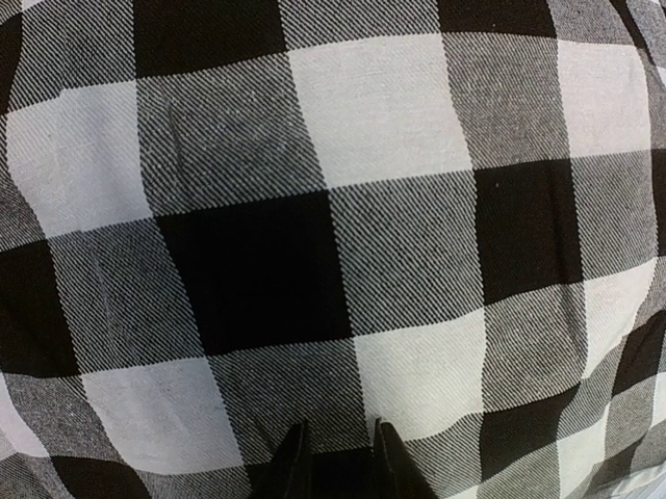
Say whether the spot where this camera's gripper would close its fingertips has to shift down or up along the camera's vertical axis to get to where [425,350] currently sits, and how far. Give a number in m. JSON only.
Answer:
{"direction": "up", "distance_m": 0.026}

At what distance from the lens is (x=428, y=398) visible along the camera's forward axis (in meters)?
0.098

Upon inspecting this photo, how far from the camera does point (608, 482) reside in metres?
0.135

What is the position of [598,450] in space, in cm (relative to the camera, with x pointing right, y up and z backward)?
(13.1, -9.8, -12.5)

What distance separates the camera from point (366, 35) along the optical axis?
0.255ft

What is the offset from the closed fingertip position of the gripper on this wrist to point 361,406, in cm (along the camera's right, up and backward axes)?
(0.5, 1.0, -0.1)

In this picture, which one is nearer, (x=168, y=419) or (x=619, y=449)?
(x=168, y=419)

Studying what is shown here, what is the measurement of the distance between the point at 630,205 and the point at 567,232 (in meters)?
0.033

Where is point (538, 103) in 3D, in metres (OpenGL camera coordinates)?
(0.058, 0.044, -0.084)

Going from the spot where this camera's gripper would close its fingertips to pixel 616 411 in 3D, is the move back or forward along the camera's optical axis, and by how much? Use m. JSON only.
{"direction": "forward", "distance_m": 0.028}

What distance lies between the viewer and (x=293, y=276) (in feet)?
0.284

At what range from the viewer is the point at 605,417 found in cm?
12.1

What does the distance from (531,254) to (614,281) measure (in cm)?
4.6

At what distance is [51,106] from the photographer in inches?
2.63

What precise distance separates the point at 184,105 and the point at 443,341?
0.095 m

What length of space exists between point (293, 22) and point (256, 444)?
0.118 meters

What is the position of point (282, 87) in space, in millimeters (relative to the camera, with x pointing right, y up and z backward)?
(-14, 41, -78)

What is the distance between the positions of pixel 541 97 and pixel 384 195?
0.187ft

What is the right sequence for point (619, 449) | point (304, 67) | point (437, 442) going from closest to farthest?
1. point (304, 67)
2. point (437, 442)
3. point (619, 449)

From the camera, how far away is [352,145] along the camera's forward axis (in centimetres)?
8.3

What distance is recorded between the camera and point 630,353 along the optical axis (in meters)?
0.115

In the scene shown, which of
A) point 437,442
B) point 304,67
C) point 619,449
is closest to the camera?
point 304,67

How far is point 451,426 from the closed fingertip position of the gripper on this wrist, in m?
0.037

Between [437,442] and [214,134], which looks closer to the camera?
[214,134]

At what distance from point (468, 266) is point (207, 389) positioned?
8.1 cm

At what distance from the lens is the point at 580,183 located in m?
0.091
